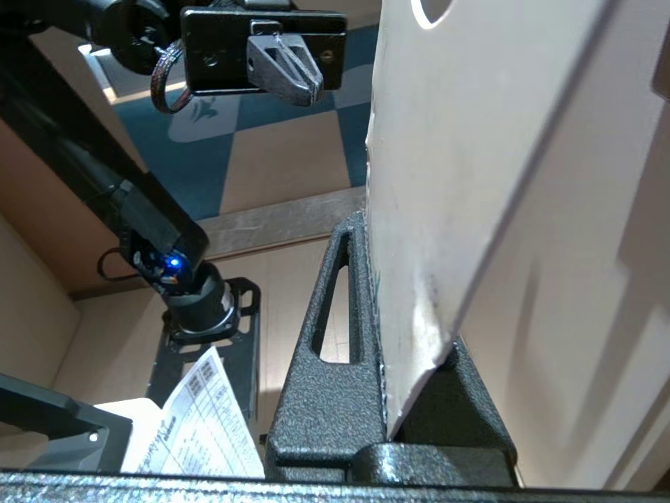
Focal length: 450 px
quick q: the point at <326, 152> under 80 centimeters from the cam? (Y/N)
N
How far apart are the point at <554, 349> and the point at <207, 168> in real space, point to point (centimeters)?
174.5 centimeters
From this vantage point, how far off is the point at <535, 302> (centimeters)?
61.8 centimeters
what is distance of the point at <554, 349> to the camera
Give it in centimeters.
59.8 centimeters
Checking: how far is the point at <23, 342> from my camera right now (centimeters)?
128.7 centimeters
